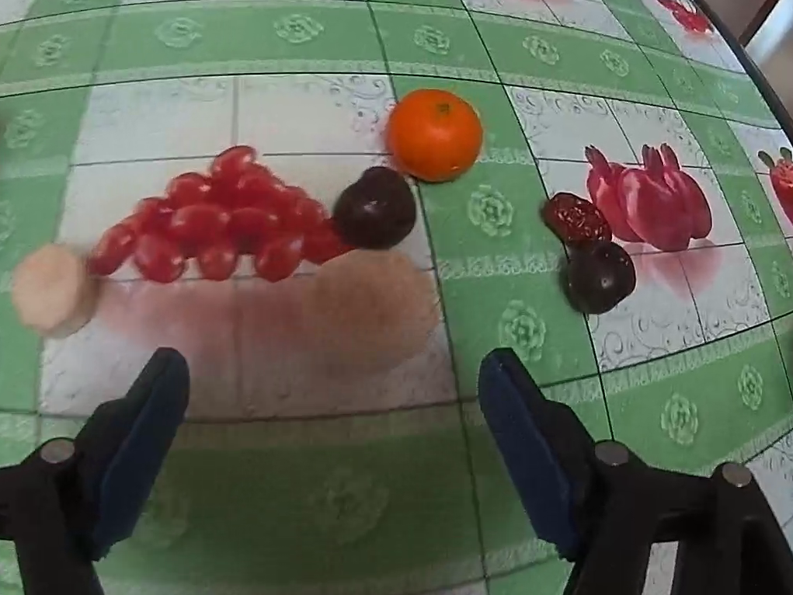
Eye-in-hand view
Query: Ignore everything else; how wide is the dark fruit at (x=376, y=209), in millimetres?
Result: About 28 mm.
Query: How far is the dark fruit at (x=376, y=209) from me, looking through this camera, in millimetres?
Result: Around 149 mm.
Query: How far does the camera sit from the red fruit at (x=155, y=255), in millimetres?
Result: The camera is 153 mm from the red fruit at (x=155, y=255).
Query: Checking: how far is the red fruit at (x=155, y=255) from the dark fruit at (x=376, y=209), in millimetres?
Result: That's roughly 75 mm.
